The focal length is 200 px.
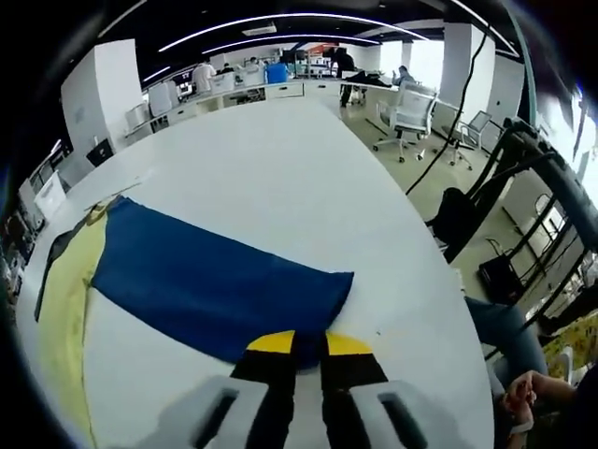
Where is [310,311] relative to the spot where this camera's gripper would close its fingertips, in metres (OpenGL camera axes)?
(-0.008, 0.006, -0.003)

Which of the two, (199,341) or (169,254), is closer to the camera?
(199,341)

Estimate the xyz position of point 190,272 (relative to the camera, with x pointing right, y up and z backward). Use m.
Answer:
(-0.104, -0.028, -0.153)

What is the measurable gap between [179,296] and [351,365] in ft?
0.465

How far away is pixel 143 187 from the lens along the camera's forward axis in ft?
0.907

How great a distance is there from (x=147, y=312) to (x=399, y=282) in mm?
221

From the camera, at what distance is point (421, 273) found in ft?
0.483

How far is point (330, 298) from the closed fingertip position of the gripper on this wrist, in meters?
0.017

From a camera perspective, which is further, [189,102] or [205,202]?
[189,102]

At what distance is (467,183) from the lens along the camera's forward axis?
1.596 metres

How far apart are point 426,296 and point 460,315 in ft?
0.126

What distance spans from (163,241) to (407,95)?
89.48 inches

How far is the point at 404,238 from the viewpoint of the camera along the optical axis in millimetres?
172

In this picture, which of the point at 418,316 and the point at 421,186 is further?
the point at 421,186

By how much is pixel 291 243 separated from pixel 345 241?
4.8 cm

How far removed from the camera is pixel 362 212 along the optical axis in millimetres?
196

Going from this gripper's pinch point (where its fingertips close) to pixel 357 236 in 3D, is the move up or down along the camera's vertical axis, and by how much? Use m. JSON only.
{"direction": "up", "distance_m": 0.060}

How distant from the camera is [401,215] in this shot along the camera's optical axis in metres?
0.193

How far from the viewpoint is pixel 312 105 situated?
1.805 feet

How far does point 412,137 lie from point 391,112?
2.765 feet

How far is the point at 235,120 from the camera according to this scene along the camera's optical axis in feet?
1.603

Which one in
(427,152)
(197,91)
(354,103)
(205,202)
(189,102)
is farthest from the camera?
(354,103)

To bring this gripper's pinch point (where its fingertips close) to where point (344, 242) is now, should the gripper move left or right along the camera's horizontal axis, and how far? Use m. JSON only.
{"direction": "right", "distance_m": 0.022}

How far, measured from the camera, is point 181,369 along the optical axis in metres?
0.101

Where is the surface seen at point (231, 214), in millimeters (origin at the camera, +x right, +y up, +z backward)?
(-82, 29, -203)

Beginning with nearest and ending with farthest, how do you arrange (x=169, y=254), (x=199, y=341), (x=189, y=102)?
(x=199, y=341) < (x=169, y=254) < (x=189, y=102)

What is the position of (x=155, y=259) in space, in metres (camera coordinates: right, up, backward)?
(-0.159, -0.019, -0.162)
